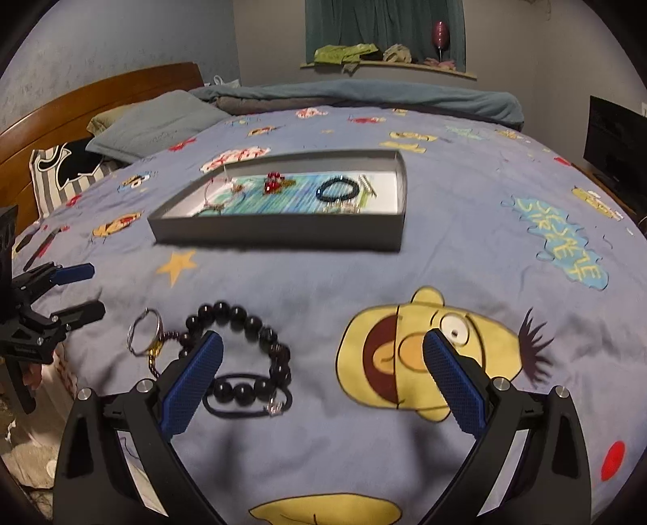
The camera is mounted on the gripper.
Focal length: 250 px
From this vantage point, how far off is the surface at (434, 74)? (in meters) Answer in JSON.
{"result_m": 1.544}
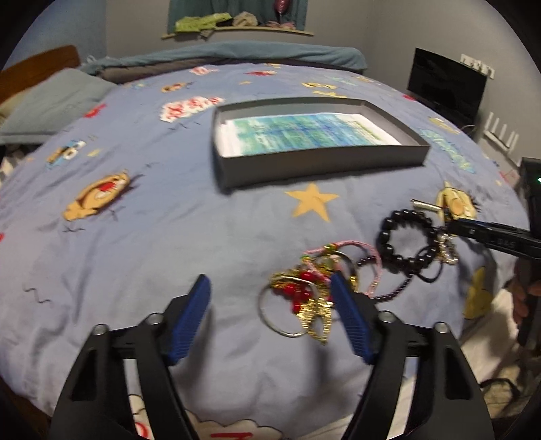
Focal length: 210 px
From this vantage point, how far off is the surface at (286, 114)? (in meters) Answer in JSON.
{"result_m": 0.337}
